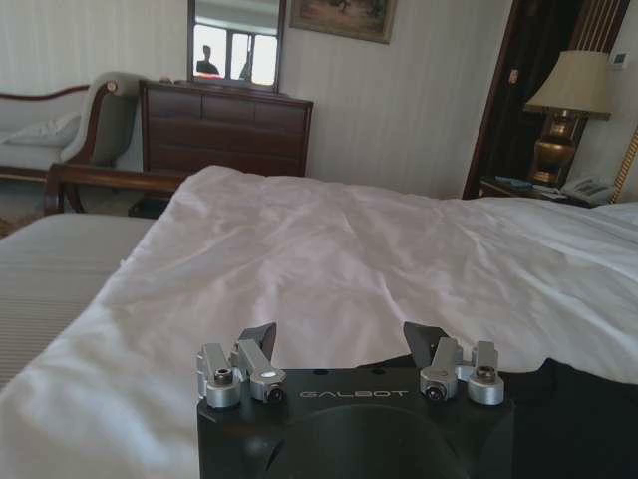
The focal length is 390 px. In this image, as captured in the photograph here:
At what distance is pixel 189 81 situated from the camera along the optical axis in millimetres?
2878

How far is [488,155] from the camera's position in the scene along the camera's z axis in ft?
11.020

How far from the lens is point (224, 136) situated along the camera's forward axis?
269.6cm

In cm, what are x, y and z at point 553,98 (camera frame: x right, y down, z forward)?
(124.0, -77.7, 207.5)

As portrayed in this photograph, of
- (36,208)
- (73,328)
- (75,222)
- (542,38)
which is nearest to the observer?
(73,328)

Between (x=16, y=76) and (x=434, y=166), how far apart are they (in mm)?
3265

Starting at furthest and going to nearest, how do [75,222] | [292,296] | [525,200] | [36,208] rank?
[36,208] > [525,200] > [75,222] > [292,296]

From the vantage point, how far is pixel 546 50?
116.22 inches

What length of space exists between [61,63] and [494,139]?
3.382 metres

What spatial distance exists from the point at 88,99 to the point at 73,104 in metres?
0.616

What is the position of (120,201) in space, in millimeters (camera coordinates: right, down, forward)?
(-1452, -315, 2842)

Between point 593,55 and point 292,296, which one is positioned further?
point 593,55

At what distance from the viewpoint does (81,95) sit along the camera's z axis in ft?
9.045

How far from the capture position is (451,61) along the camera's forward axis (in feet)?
10.403

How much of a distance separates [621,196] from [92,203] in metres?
3.243

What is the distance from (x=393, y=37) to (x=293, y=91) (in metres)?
0.880

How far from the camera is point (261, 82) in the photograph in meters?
3.001

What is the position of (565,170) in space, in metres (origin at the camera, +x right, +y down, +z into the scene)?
(1.465, -0.444, 2.333)

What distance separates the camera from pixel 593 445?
0.400m

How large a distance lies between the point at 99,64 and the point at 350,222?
275.9 centimetres

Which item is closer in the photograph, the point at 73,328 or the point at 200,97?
the point at 73,328

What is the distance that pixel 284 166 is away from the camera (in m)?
2.827

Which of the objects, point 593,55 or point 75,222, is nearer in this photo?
point 75,222
